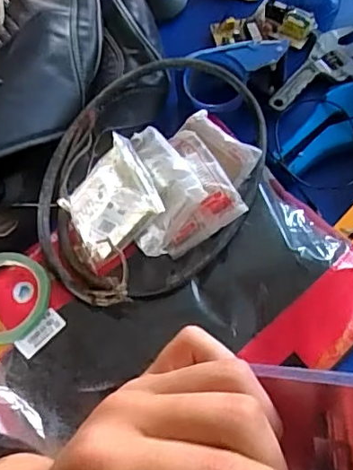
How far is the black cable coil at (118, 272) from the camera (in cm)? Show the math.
Opposite edges: (154, 60), (154, 298)
Real size ≈ 27.0 cm
Apparent size = 298 − 60 = 238 px
Focal length ≈ 550 px
Distance from the camera = focal length × real size ÷ apparent size = 550 × 27.0 ÷ 238 = 62.4 cm
